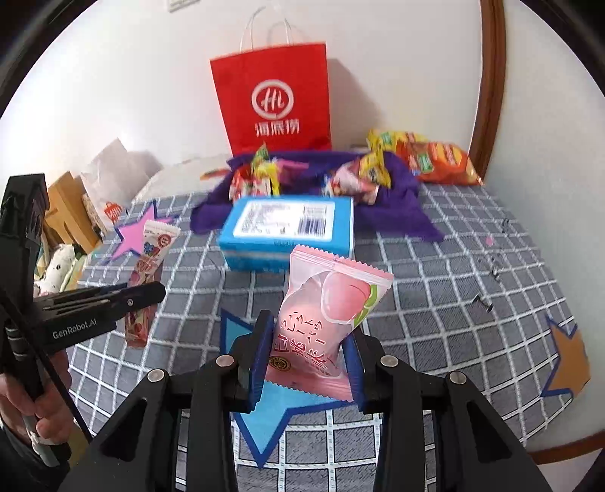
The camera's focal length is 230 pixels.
The distance of the pink peach candy packet at (325, 314) from the red paper bag at (274, 98) is about 44.4 centimeters.
Looking through the camera, the surface at (217, 164) is about 53.9 centimeters away.
In this photo, of the pink peach candy packet at (325, 314) and the blue tissue pack at (289, 231), the one closer to the camera is the pink peach candy packet.
Straight-line distance, the surface at (499, 305) to the blue tissue pack at (289, 231): 28.6 centimeters.
In this image, the depth of the red paper bag at (274, 98) is roughly 37.9 centimeters.
Comparing the surface at (209, 376) and the surface at (175, 219), the more distant object is the surface at (175, 219).
Relative to the camera, the surface at (219, 262) sits at a depth of 30.9 centimeters.
The estimated depth of the surface at (381, 229) from the camera is 32.1 centimeters.
